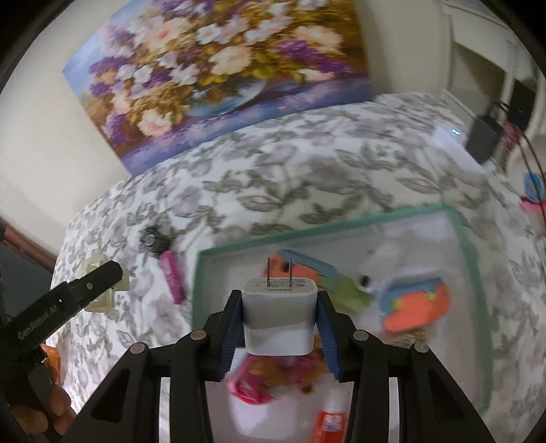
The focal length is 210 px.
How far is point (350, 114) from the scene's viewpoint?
1.026 ft

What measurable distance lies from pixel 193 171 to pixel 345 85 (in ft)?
1.081

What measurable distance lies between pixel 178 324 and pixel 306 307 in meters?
0.197

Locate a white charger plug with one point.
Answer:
(278, 315)

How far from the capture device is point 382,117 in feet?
0.958

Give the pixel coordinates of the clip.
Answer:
(102, 303)

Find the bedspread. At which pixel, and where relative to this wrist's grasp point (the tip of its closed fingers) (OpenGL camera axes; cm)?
(307,177), offset (4.0, 12.0, -14.0)

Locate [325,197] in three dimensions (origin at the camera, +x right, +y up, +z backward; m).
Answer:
(0.059, 0.052, -0.249)

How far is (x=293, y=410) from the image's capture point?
5.93 inches

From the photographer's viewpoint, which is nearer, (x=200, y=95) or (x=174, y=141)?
(x=200, y=95)

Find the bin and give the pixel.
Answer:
(468, 258)

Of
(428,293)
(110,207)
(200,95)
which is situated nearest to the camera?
(428,293)

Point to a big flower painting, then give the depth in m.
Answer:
(218,71), 0.273 m

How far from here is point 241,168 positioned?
0.314m

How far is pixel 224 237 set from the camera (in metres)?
0.263

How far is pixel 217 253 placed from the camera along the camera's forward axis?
0.754 ft

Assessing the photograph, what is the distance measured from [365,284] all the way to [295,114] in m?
0.340

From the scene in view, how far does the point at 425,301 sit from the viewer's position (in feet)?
0.480

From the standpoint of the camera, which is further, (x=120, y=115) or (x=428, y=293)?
(x=120, y=115)

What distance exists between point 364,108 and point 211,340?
421 millimetres

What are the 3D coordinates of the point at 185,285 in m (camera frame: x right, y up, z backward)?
(-0.118, -0.059, -0.248)

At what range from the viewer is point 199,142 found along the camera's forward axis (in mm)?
390

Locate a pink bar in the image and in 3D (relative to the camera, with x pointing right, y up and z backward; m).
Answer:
(173,276), at (-0.136, -0.048, -0.250)
